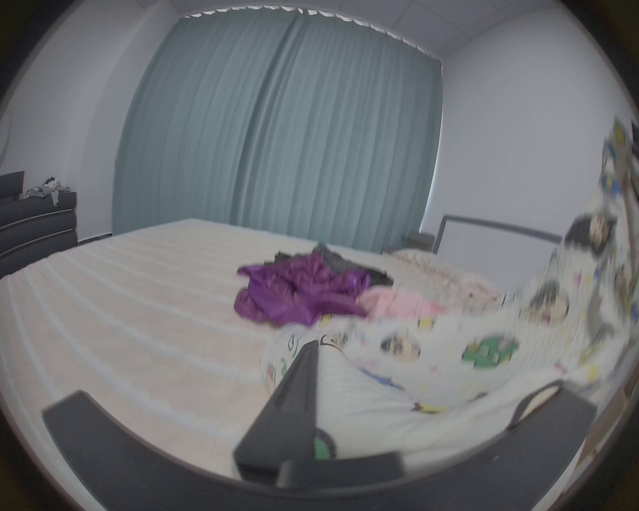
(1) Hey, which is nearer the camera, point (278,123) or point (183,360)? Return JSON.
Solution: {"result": "point (183,360)"}
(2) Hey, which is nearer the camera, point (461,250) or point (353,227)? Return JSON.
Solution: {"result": "point (461,250)"}
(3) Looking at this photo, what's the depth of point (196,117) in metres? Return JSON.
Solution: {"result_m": 1.058}
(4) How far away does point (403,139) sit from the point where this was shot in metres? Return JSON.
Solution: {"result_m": 1.337}
